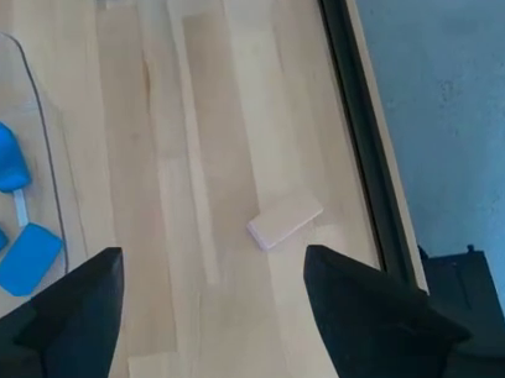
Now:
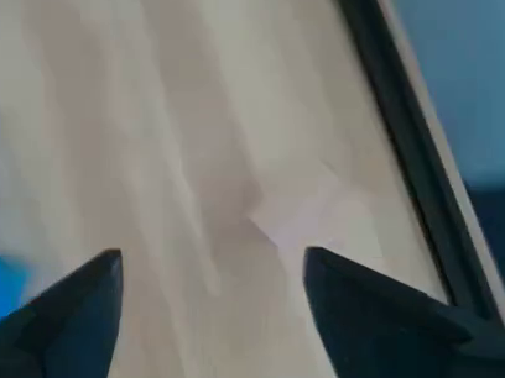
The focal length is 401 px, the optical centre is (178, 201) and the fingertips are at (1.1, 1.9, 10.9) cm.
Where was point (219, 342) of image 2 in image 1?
[210, 323]
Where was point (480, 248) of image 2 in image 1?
[416, 262]
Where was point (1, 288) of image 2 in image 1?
[44, 251]
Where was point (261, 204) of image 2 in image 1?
[258, 216]
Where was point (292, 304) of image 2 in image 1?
[274, 299]
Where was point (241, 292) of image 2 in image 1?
[234, 285]
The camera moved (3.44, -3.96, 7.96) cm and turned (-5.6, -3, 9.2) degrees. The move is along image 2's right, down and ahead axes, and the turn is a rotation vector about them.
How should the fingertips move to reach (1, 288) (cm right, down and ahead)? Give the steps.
Same point in image 1: (44, 251)
Lens distortion: small
Corrected for the turn = (44, 251) rotated by (5.6, 3, -9.2) degrees = (74, 230)
Disparity in x = 74 - 1 = 73 px
Pixels from centre = 74 - 178 = -104 px
Depth = (focal length · move right - pixels from centre · move ahead) / disparity = (401 · 3.44 - (-104) · 7.96) / 73 = (1379.44 - (-827.84)) / 73 = 2207.28 / 73 = 30.2 cm
Right of the camera = (x - centre x) · depth / focal length = (1 - 178) · 30.2 / 401 = -13.3 cm
Down from the camera = (y - centre y) · depth / focal length = (288 - 201) · 30.2 / 401 = 6.6 cm
Offset = (right, down, depth) - fingertips = (-13.3, 6.6, 30.2) - (1.1, 1.9, 10.9) = (-14.4, 4.7, 19.3) cm
Between the fingers? no
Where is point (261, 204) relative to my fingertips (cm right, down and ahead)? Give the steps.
Same point in image 1: (258, 216)
Lens distortion: small
Corrected for the turn = (258, 216) rotated by (5.6, 3, -9.2) degrees = (278, 162)
Disparity in y = 162 - 204 = -42 px
Pixels from centre = 162 - 201 = -39 px
Depth = (focal length · move down - pixels from centre · move ahead) / disparity = (401 · (-3.96) - (-39) · 7.96) / (-42) = (-1587.96 - (-310.44)) / (-42) = -1277.52 / (-42) = 30.4 cm
Right of the camera = (x - centre x) · depth / focal length = (261 - 178) · 30.4 / 401 = 6.3 cm
Down from the camera = (y - centre y) · depth / focal length = (204 - 201) · 30.4 / 401 = 0.2 cm
Offset = (right, down, depth) - fingertips = (6.3, 0.2, 30.4) - (1.1, 1.9, 10.9) = (5.2, -1.7, 19.5) cm
Between the fingers? no
